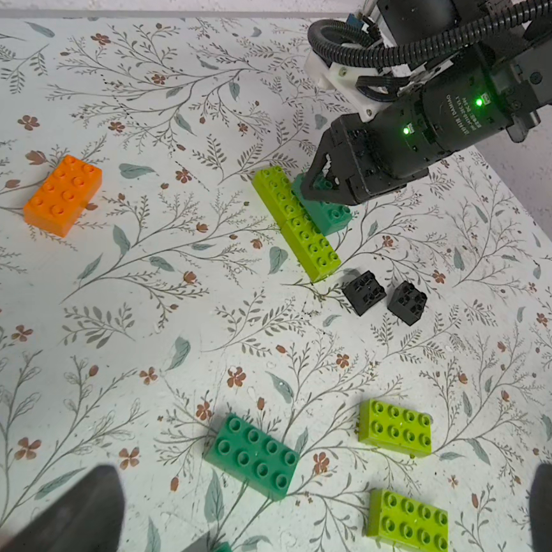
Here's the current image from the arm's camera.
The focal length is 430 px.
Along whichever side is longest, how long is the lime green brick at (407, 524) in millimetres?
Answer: 70
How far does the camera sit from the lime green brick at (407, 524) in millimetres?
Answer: 334
